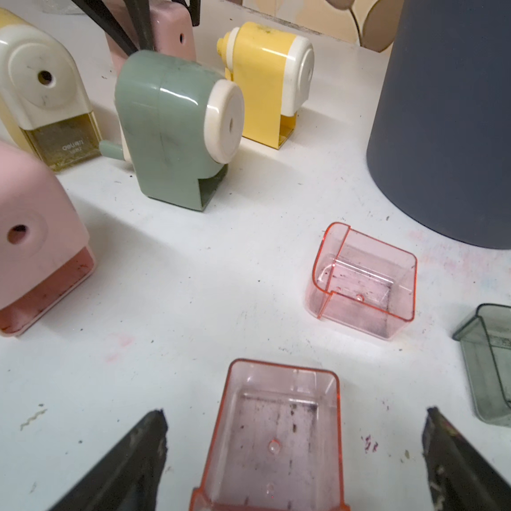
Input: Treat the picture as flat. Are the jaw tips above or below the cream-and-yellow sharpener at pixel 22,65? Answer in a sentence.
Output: In the picture, the jaw tips are below the cream-and-yellow sharpener at pixel 22,65.
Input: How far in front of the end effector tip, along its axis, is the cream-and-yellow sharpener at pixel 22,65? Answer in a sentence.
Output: To be level with the cream-and-yellow sharpener at pixel 22,65, the gripper must still advance 15.5 centimeters.
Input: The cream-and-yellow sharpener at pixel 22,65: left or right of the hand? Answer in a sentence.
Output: In this image, the cream-and-yellow sharpener at pixel 22,65 sits on the gripper's left.
